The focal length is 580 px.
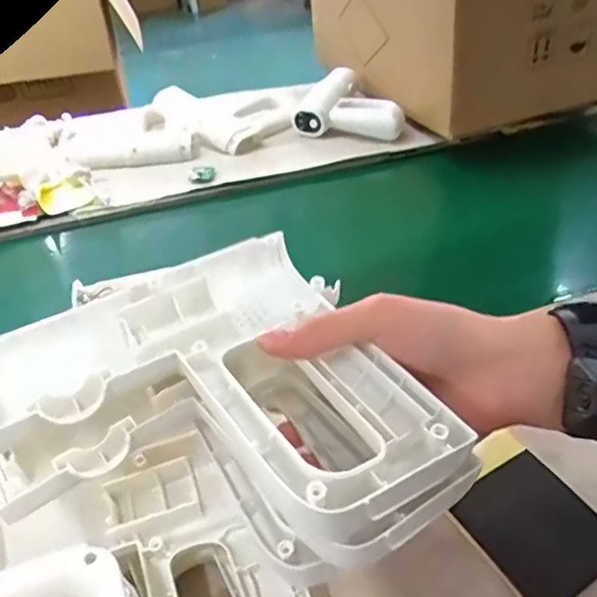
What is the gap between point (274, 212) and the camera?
0.923 meters

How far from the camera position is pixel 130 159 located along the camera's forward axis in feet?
2.972

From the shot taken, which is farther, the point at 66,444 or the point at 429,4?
the point at 429,4

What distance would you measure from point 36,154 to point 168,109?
0.756 ft

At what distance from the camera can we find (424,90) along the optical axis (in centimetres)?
91.4

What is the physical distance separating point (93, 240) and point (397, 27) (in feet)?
1.844

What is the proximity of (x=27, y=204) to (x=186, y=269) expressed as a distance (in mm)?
567

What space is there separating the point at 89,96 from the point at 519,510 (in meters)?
1.409

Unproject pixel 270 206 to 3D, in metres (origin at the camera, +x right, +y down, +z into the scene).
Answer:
(-0.044, -0.145, 0.912)

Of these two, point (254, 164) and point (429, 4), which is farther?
point (254, 164)

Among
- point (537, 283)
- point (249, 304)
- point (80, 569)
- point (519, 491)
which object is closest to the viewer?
point (80, 569)

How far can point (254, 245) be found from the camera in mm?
364

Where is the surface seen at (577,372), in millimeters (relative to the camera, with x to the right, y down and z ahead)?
(124, 33, 259)

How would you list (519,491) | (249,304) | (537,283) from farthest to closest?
(537,283)
(519,491)
(249,304)

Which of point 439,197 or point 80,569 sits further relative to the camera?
point 439,197

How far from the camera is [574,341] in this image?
0.288 m

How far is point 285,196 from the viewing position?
0.944 m

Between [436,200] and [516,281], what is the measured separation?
0.235 metres

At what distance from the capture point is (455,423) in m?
0.265

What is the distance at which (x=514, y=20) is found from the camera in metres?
0.854

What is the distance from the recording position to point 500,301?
1111 mm

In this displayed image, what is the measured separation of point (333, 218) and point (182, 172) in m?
0.275

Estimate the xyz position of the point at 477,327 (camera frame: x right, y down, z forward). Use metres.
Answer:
(0.090, 0.015, 0.293)
